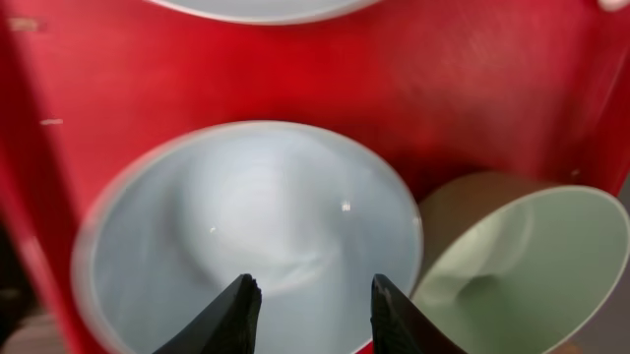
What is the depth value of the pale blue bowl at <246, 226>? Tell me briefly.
6.0in or so.

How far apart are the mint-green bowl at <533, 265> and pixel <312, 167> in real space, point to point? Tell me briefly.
approx 5.9in

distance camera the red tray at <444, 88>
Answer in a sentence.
The depth is 5.9in.

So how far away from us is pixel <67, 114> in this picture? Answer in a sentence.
The depth is 4.7in.

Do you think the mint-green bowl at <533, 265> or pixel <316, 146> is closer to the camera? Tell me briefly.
Pixel <316, 146>, I think.

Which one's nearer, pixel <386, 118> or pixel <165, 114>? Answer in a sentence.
Pixel <165, 114> is nearer.

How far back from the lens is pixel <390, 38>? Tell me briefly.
Looks like 5.3in.

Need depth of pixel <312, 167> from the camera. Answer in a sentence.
It's 5.8in away.

